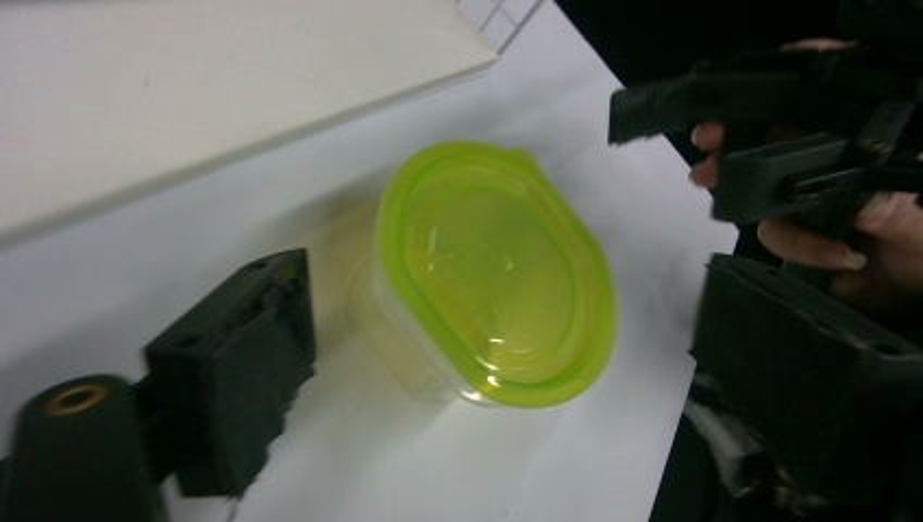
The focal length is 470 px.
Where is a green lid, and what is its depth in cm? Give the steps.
Position in the image: (495, 268)
Edge pixels: (412, 160), (588, 387)
Apparent span = √((588 - 412)² + (387 - 160)²) = 287 px
Physical span ≈ 10.0 cm
Distance = focal length × physical span / apparent span = 470 × 10.0 / 287 = 16.4 cm
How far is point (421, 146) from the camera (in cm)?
26.5
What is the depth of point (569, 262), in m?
0.20
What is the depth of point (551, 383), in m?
0.16
